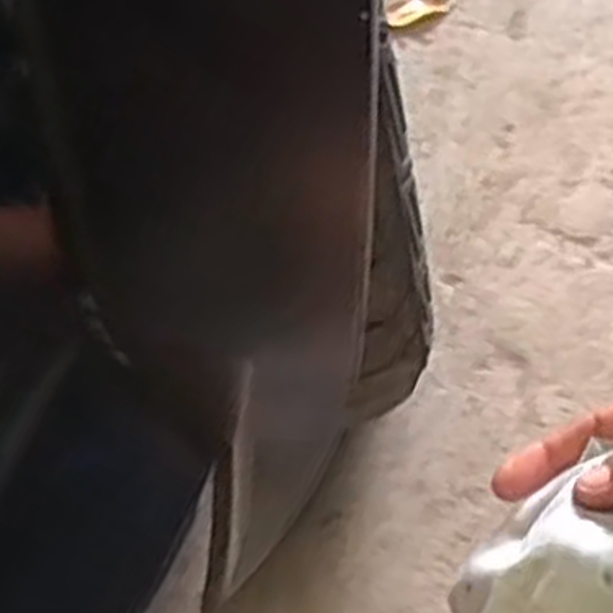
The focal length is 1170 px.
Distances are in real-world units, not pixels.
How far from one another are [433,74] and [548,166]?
18.3cm

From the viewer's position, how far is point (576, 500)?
434 mm

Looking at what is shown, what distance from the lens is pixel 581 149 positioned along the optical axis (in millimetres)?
1088

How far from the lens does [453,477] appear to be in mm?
874

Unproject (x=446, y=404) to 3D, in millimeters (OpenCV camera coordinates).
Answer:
(112, 78, 923)

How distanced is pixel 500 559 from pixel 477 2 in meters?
0.93

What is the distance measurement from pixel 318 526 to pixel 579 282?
31.4 cm

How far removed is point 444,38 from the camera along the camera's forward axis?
1228mm

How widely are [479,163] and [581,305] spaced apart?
0.20 m

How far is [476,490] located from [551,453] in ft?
1.34

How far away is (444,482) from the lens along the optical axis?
2.860 ft

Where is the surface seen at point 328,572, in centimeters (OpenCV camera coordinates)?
(1.6, 19.3, 84.4)

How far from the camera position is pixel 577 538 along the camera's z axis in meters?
0.42

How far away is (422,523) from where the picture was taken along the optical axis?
857mm

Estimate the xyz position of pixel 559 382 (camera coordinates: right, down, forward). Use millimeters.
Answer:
(201, 61, 914)

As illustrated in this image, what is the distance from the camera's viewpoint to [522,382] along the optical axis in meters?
0.92

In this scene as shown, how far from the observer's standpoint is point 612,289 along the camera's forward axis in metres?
0.97

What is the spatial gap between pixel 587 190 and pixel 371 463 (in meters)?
0.34
